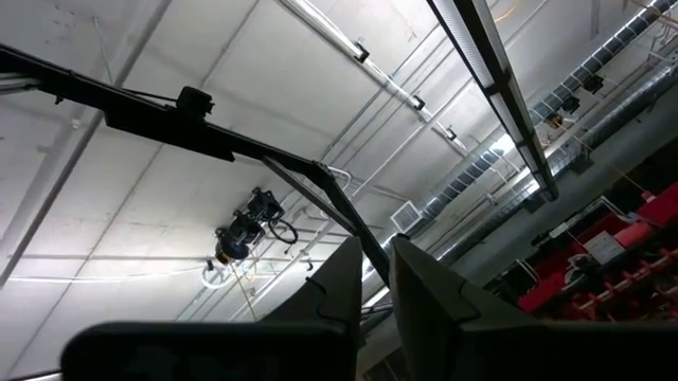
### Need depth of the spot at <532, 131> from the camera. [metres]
2.881 m

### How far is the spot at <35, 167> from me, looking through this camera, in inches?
67.3 in

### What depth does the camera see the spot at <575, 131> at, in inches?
170.7 in

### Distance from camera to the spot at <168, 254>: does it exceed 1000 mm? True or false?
true

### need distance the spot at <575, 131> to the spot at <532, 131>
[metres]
2.023 m

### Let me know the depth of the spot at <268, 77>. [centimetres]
214.6 cm

